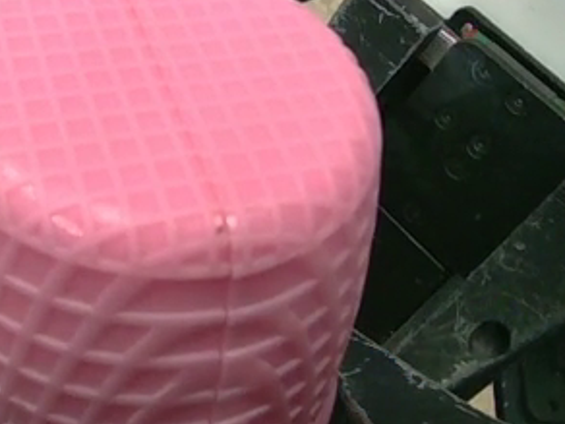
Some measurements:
At what distance from the camera does the spot at (320, 361) appear in cm?
Answer: 6.8
The spot at (401, 287) — depth in cm?
Answer: 21.1
Compute the depth of the spot at (455, 328) in camera coordinates. Answer in cm.
Answer: 18.2
Find the depth of the spot at (535, 186). Answer in cm.
Answer: 19.7
Along the viewing direction, how far away is the spot at (504, 72) in cm?
Answer: 19.5
What's the z-distance of the spot at (496, 260) from the camera in cm?
Answer: 18.5
